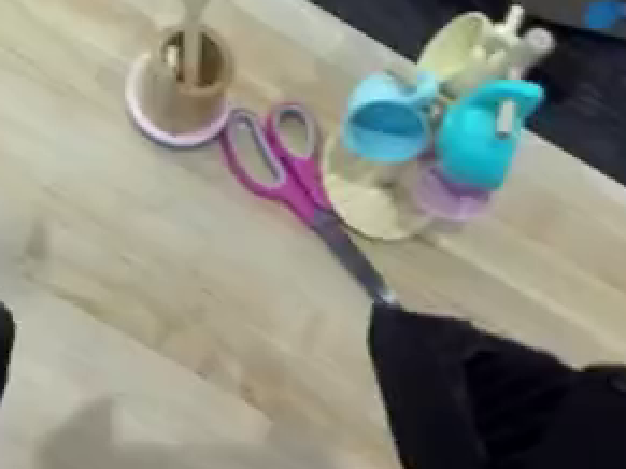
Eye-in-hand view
Relative to the camera, the point at [67, 35] sits at a depth of 58.2cm.
The distance between the lens and the wooden cup at pixel [179, 91] is 52.3cm.
Measured from the camera, the point at [257, 179] is 59.5cm away.
The distance from the point at [257, 179] to the point at [3, 265] is 19.7cm.
From the viewpoint of this photo, the point at [123, 134] is 57.6cm away.
